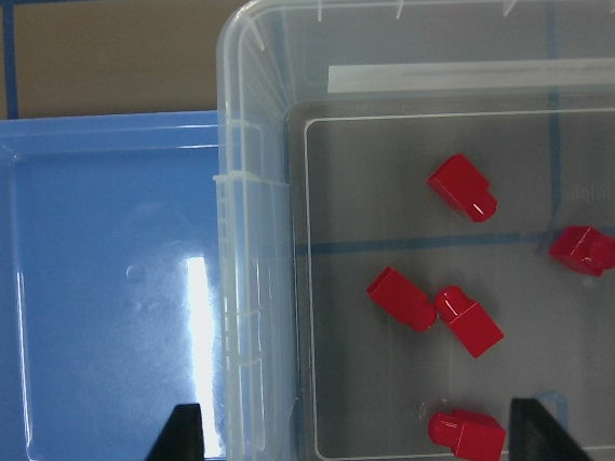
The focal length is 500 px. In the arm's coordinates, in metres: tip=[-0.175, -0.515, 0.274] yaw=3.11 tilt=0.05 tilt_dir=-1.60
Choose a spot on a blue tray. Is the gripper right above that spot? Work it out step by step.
Blue tray: pixel (75, 294)
Spot straight below the gripper: (329, 282)
Gap right in the picture: about -0.220 m
Gap up in the picture: about -0.008 m
Picture right, in the arm's axes = (cos(yaw), sin(yaw)) = (cos(3.11), sin(3.11)) = (-1.000, 0.032)
Picture up, in the arm's axes = (-sin(yaw), cos(yaw)) = (-0.032, -1.000)
Move = gap right * picture right + gap up * picture up = -0.220 * (-1.000, 0.032) + (-0.008) * (-0.032, -1.000) = (0.220, 0.001) m
New position = tip + move = (-0.175, -0.515) + (0.220, 0.001) = (0.045, -0.514) m
Length of the move = sqrt(0.220^2 + 0.001^2) = 0.220 m
Lined up (within 0.02 m)? 0.220 >= 0.02, so no
